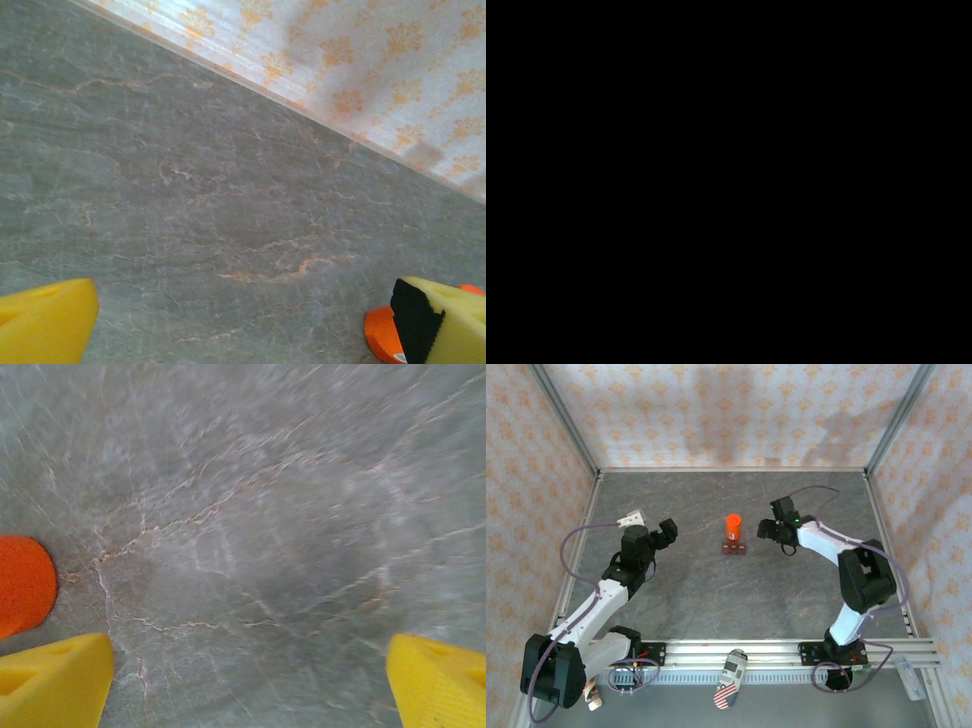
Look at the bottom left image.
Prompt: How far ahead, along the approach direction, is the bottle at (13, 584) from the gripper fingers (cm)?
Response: 5.3 cm

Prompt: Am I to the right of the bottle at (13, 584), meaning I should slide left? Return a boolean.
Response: True

